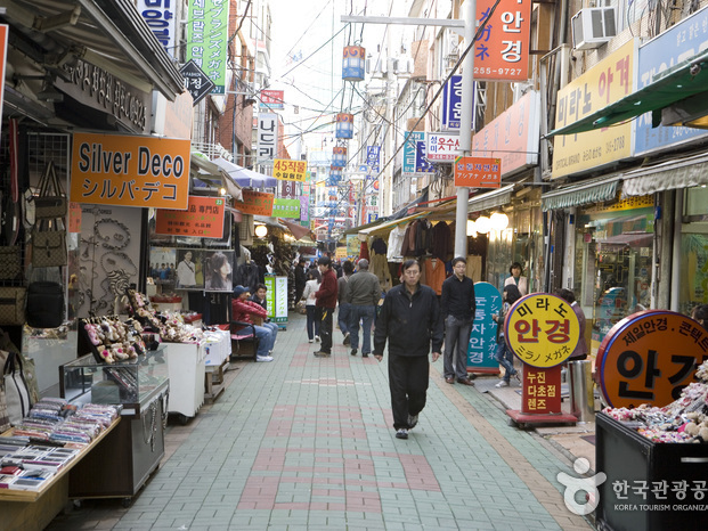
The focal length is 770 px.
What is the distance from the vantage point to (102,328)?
268 inches

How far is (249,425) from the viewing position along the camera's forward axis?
9.21 metres

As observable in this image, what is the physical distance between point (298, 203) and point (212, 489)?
2496cm

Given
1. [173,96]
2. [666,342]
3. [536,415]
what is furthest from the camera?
[536,415]

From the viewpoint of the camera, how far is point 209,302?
13.9 metres

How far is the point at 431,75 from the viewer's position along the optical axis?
34.4 m

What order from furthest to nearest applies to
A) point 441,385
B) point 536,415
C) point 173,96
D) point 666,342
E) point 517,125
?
point 517,125 → point 441,385 → point 536,415 → point 173,96 → point 666,342

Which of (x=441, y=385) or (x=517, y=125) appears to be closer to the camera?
(x=441, y=385)

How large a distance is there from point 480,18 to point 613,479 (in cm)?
1206

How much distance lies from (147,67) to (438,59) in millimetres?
27373

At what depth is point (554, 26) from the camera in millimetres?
15778

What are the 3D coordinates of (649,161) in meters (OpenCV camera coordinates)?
(4.08, -1.44, 10.68)

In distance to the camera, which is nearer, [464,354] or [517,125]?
[464,354]

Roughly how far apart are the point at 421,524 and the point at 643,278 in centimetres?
666

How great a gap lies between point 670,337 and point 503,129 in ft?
39.4

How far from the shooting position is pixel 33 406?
5900mm

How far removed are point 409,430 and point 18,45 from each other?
19.4 ft

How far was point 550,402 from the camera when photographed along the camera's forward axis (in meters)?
9.68

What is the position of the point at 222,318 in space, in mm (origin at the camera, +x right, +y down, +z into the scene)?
(-2417, 977, 14171)

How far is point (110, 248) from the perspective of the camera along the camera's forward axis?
9734 mm

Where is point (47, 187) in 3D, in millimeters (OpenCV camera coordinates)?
(-2733, -696, 6835)

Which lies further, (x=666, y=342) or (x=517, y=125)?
(x=517, y=125)

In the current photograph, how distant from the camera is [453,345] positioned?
12823 mm
